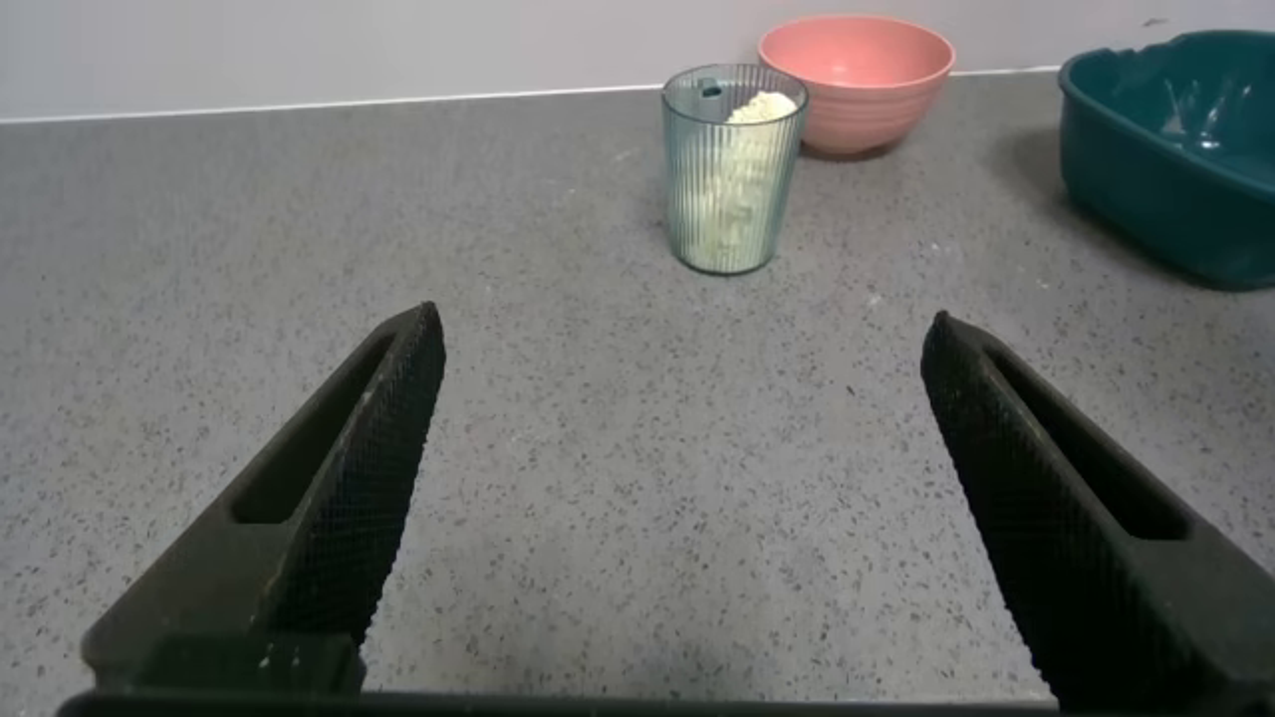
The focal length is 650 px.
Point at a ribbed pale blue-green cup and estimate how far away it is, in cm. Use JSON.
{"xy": [732, 160], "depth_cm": 36.1}
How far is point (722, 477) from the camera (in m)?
0.314
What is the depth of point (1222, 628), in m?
0.064
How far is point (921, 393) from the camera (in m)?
0.346
